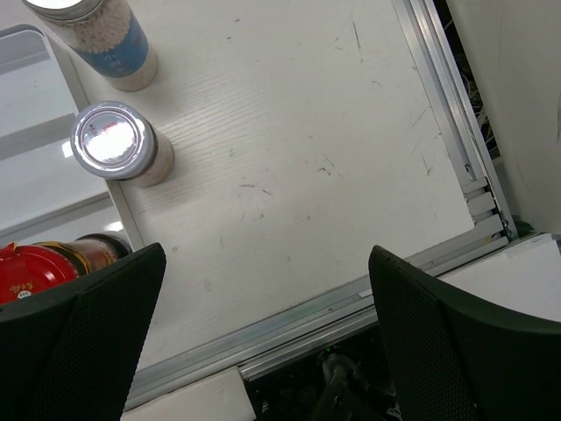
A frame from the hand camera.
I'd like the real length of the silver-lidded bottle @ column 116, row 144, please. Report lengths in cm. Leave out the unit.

9.9

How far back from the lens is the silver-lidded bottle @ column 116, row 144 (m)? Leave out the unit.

0.269

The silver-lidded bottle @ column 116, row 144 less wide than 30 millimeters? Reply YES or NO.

NO

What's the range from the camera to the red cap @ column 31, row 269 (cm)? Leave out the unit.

22.1

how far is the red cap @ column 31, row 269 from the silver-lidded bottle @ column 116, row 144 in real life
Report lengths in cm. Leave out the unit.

10.8

